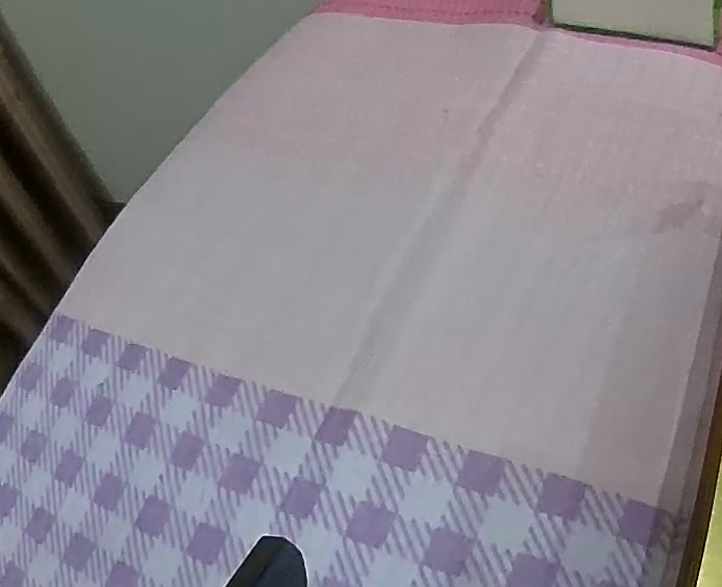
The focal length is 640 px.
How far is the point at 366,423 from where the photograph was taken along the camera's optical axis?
0.208 metres

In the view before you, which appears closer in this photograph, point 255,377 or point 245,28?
point 255,377

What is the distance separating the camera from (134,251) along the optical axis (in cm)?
29.6

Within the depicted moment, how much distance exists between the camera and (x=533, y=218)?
0.245 metres

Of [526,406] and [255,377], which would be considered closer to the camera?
[526,406]

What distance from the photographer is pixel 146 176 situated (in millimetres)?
960

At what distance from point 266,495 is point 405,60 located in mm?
244

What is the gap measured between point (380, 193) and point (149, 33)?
576 millimetres

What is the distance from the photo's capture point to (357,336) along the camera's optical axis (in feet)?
0.755

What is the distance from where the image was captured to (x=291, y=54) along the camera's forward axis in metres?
0.376

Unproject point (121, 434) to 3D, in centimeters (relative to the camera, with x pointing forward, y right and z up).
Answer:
(23.4, -9.6, -5.1)

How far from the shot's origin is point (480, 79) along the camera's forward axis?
0.314 meters

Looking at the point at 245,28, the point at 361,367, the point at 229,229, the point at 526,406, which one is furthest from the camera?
the point at 245,28

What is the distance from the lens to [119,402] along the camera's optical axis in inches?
9.58

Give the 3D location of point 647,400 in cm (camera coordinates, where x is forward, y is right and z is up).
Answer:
(18.6, 9.0, -3.3)

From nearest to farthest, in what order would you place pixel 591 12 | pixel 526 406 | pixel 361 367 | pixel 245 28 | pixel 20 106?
pixel 526 406 < pixel 361 367 < pixel 591 12 < pixel 245 28 < pixel 20 106

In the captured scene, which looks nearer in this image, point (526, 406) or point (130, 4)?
point (526, 406)

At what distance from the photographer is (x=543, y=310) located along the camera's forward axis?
0.217m

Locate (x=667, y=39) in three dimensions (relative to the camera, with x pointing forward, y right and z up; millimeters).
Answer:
(311, 162, 149)

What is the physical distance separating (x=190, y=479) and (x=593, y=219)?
0.179m

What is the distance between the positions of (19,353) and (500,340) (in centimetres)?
103.2

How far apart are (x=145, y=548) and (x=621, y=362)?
0.176 m

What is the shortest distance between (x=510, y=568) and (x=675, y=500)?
54 millimetres
